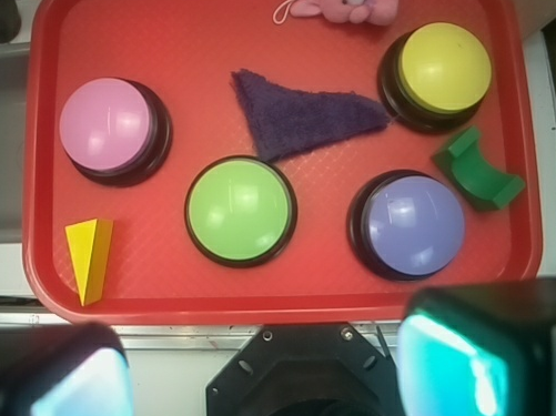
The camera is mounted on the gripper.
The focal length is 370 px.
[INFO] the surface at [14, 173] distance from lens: 12 in
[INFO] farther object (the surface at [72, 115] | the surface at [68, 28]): The surface at [68, 28]
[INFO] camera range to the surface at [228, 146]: 12 in
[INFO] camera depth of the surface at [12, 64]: 12 in
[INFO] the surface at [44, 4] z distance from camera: 12 in
